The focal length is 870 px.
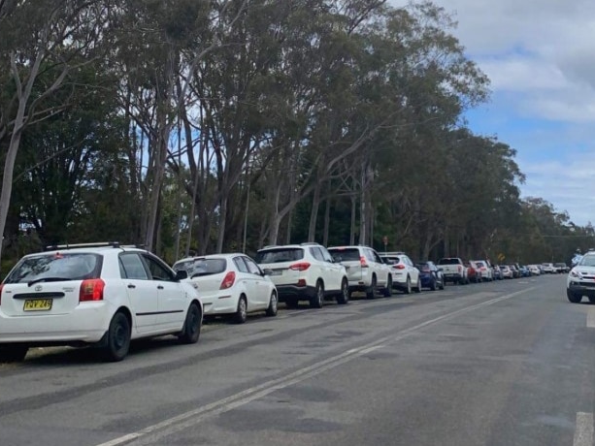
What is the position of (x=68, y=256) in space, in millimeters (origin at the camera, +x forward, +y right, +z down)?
(12188, -3215, 470)

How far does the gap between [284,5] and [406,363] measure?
20.4 meters

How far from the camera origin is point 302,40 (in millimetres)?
31359

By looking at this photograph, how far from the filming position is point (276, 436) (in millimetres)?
7412

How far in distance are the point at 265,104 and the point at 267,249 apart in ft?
25.1

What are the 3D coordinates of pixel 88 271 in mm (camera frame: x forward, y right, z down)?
(11912, -2863, 673)

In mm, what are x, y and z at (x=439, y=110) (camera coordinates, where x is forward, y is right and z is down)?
(42107, 6894, -5501)

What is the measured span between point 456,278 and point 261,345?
40.7 m

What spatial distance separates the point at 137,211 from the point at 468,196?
1224 inches

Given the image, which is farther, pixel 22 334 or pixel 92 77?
pixel 92 77

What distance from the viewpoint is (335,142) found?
38.2 meters

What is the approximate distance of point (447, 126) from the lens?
45.2 m

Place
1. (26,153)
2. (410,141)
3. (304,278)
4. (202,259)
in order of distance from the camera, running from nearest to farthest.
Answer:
(202,259) < (304,278) < (26,153) < (410,141)

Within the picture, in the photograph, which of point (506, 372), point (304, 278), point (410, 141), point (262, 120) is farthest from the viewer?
point (410, 141)

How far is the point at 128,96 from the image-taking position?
1174 inches

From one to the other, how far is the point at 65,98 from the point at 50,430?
21.8 metres

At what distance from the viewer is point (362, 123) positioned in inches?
1541

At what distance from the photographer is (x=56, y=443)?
7116 mm

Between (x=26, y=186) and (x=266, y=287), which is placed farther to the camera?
(x=26, y=186)

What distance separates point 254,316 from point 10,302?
9.53 meters

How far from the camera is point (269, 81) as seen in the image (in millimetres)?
29398

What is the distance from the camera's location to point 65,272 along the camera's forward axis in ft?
39.2

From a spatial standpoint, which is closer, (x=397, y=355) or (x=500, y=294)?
(x=397, y=355)
